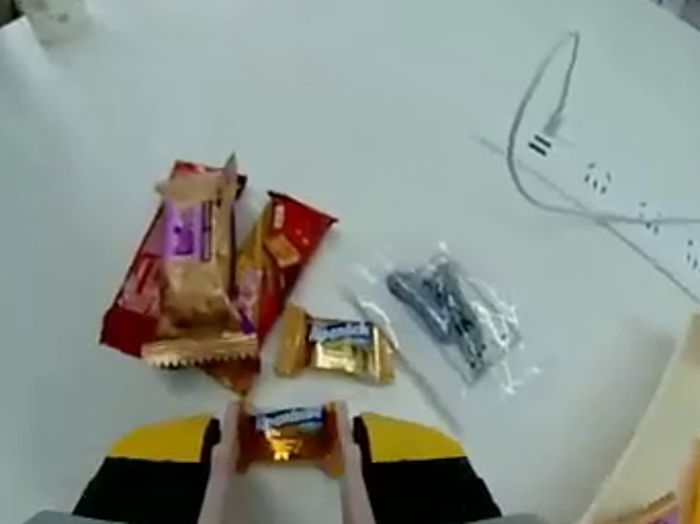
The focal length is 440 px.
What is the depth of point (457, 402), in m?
0.143
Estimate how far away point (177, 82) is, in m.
0.273
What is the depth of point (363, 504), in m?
0.066
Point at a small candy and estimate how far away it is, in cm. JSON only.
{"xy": [351, 348], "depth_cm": 15.3}
